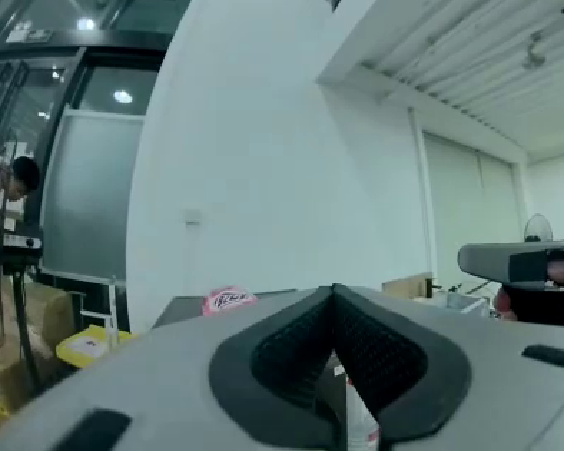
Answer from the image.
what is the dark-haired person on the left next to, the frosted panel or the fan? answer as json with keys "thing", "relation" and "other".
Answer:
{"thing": "person", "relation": "next to", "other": "frosted panel"}
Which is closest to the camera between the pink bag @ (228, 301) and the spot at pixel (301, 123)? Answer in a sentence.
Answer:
In this photo, of the pink bag @ (228, 301) and the spot at pixel (301, 123), the one closer to the camera is the pink bag @ (228, 301).
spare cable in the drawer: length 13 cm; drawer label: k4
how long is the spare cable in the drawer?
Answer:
the spare cable is 13 cm long.
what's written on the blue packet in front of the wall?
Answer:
the packet in front of the wall is pink, not blue, and i can't clearly read the writing on it.
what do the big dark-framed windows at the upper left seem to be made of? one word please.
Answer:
glass
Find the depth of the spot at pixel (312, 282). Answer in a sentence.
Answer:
The camera sees the spot at pixel (312, 282) at a depth of 1.46 meters.
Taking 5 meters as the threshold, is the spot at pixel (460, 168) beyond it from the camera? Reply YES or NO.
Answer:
NO
